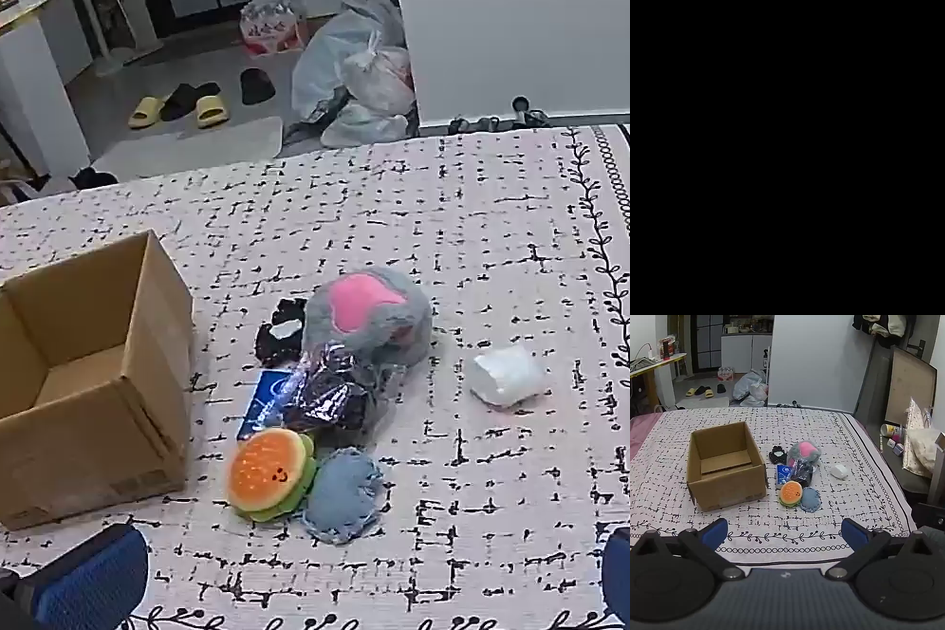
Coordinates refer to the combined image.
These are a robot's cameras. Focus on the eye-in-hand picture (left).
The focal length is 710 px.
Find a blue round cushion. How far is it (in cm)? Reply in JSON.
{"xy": [345, 494], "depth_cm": 42.0}
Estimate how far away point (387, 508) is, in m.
0.420
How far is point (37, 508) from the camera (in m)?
0.429
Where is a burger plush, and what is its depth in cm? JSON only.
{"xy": [270, 473], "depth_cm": 41.9}
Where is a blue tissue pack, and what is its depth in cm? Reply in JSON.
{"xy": [265, 399], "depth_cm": 48.5}
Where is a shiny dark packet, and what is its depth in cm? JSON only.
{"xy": [329, 390], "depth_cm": 45.5}
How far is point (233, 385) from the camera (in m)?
0.532
